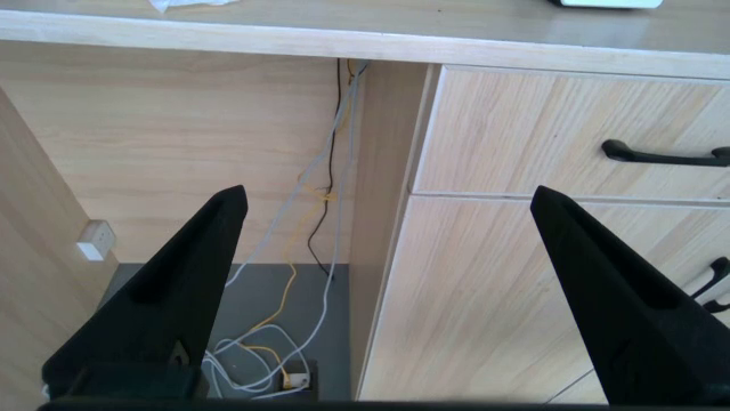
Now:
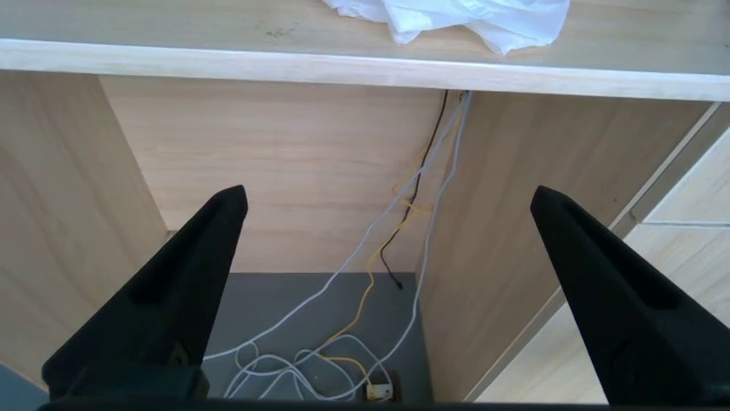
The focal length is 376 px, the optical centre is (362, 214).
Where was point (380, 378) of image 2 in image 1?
[298, 367]
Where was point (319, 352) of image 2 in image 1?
[241, 341]
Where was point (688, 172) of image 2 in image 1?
[434, 140]
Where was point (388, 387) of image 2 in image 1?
[305, 376]
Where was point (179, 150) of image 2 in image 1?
[85, 136]
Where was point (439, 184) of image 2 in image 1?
[352, 173]
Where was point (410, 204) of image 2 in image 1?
[326, 194]
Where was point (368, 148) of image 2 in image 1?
[274, 136]
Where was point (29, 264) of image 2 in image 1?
out of view
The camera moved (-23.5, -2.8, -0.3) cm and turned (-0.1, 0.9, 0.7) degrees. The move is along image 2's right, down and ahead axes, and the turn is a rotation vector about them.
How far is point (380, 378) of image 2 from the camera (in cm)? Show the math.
Match in image 1: (298, 367)
Lens distortion: small
With the camera's turn undone = (298, 367) rotated by (0.1, -0.9, -0.7) degrees = (294, 367)
Parallax in x = 294 - 380 = -86 px
Pixels from centre = 294 - 362 = -68 px
Depth = (focal length × move right - pixels from centre × move ahead) / parallax = (376 × (-23.5) - (-68) × (-0.3)) / (-86) = (-8836 - 20.4) / (-86) = -8856.4 / (-86) = 103.0 cm
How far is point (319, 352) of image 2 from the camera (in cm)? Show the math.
Match in image 1: (241, 341)
Lens distortion: small
With the camera's turn undone = (241, 341) rotated by (0.1, -0.9, -0.7) degrees = (236, 342)
Parallax in x = 236 - 319 = -83 px
Pixels from centre = 236 - 362 = -126 px
Depth = (focal length × move right - pixels from centre × move ahead) / parallax = (376 × (-23.5) - (-126) × (-0.3)) / (-83) = (-8836 - 37.8) / (-83) = -8873.8 / (-83) = 106.9 cm
